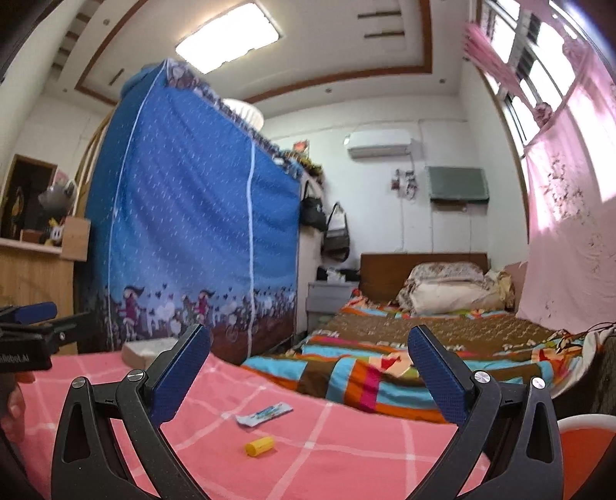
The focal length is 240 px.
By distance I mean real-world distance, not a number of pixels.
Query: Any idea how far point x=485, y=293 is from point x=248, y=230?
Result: 184 centimeters
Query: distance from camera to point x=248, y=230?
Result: 128 centimeters
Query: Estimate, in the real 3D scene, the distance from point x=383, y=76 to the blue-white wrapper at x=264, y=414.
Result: 336 centimeters
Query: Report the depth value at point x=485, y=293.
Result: 150 centimeters
